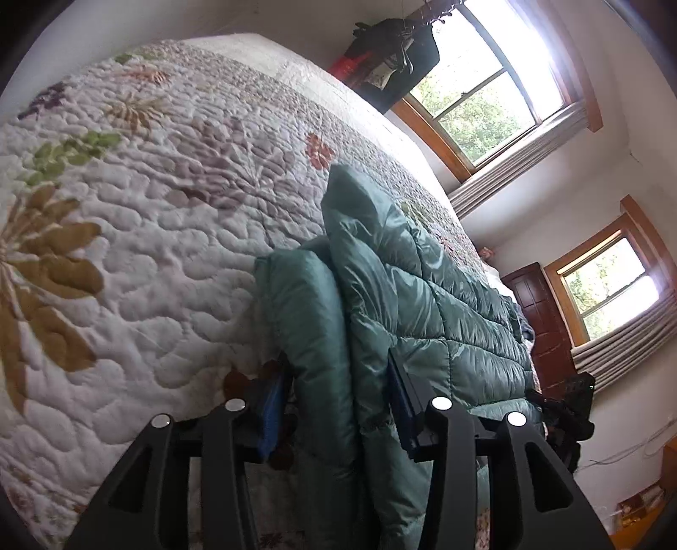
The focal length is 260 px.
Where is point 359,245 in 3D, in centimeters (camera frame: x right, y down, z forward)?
(1.2, -2.4, 14.7)

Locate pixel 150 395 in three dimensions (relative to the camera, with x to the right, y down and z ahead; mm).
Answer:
(-90, 52, 93)

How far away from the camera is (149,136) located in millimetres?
153

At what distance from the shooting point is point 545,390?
5.707ft

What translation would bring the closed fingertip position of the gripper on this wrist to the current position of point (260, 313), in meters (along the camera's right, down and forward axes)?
(-0.048, -0.019, 0.027)

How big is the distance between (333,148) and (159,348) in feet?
1.210

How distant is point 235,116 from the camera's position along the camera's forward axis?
0.243 metres

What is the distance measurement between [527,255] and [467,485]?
3344 millimetres

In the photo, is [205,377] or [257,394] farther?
[205,377]

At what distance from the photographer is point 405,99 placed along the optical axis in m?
1.592

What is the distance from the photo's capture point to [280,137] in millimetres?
279

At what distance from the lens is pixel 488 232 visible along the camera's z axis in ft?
8.623

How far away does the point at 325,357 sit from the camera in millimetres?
102

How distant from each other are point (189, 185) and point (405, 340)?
0.188m

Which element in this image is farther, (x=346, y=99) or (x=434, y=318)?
(x=346, y=99)

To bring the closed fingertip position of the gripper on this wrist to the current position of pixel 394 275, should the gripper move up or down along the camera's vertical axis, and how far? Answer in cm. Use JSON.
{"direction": "up", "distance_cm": 4.3}

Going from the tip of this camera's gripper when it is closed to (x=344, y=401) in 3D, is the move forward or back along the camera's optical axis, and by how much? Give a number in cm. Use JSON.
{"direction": "back", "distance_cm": 3.3}

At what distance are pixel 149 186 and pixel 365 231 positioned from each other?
0.517 feet

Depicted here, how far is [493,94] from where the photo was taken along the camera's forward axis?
1453 millimetres

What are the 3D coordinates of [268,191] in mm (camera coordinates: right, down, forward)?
(-63, -87, 217)

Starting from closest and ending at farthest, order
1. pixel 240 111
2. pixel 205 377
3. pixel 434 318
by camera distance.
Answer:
1. pixel 205 377
2. pixel 434 318
3. pixel 240 111

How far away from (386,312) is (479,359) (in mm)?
118

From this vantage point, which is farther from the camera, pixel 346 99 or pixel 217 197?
pixel 346 99

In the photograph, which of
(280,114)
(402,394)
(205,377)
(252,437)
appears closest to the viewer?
(252,437)

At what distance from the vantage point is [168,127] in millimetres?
171

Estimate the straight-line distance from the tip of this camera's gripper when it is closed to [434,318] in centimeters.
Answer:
8.2

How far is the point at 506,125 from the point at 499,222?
3.743 ft
